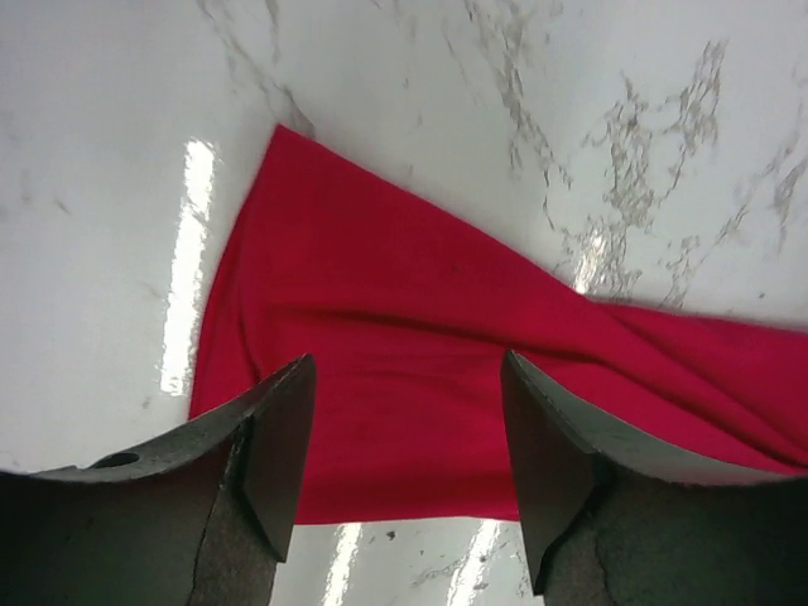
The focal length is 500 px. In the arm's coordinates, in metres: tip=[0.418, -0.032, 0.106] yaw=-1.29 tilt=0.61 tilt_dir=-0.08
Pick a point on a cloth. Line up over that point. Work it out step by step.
Cloth: at (344, 270)
Going straight down, the gripper lands at: (363, 290)
Error right in the picture ≈ -0.010 m
Error up in the picture ≈ 0.010 m
Picture right, in the arm's axes = (cos(yaw), sin(yaw)) = (cos(-1.29), sin(-1.29)) = (0.277, -0.961)
Picture up, in the arm's axes = (-sin(yaw), cos(yaw)) = (0.961, 0.277)
Move = error right · picture right + error up · picture up = -0.010 · (0.277, -0.961) + 0.010 · (0.961, 0.277) = (0.007, 0.012) m
Goal = tip + move = (0.418, -0.032) + (0.007, 0.012) = (0.425, -0.020) m
Distance to move = √(0.007² + 0.012²) = 0.014 m
Lined up before moving (within 0.02 m)? 0.014 < 0.02, so yes
